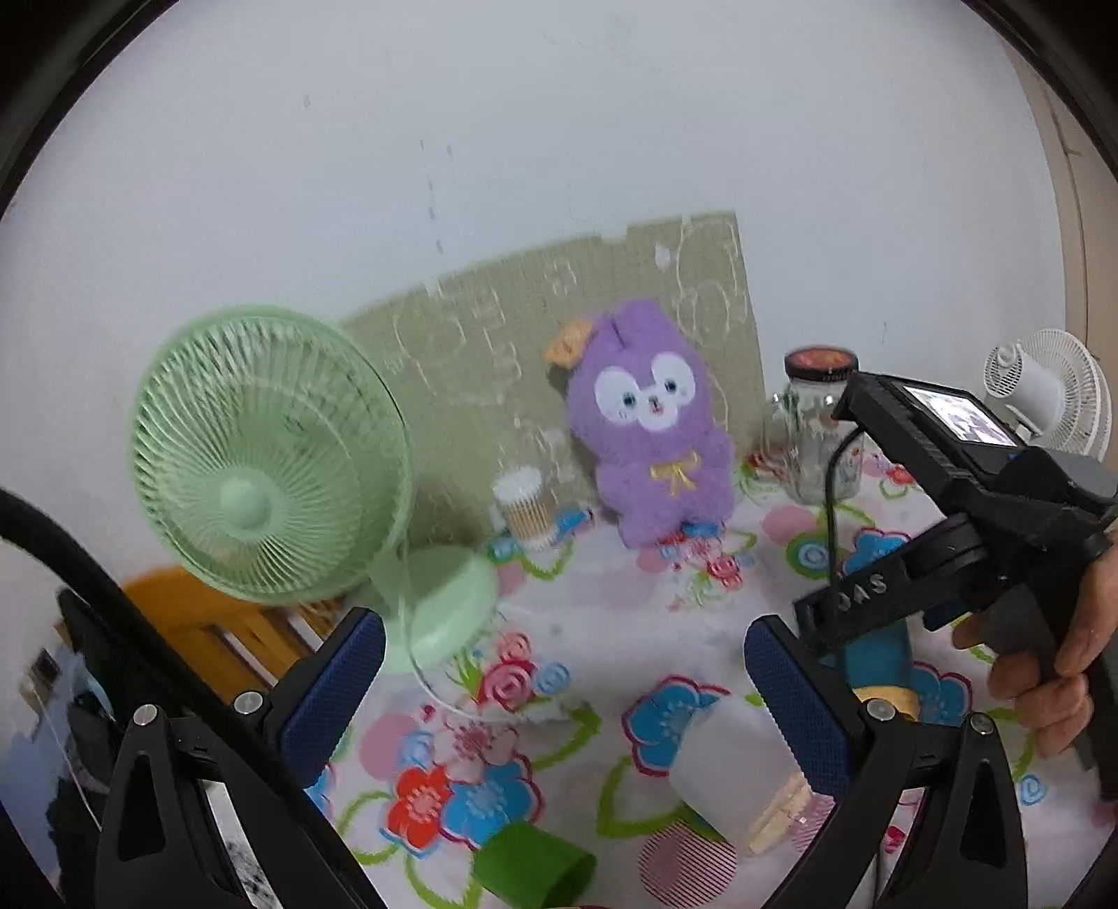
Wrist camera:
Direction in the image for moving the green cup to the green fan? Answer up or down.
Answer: up
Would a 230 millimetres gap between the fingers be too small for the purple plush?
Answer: no
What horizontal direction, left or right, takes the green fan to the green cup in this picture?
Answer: right
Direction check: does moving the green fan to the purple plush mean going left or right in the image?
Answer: right
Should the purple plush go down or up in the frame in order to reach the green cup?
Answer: down
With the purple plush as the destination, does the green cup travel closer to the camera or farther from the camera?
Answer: farther
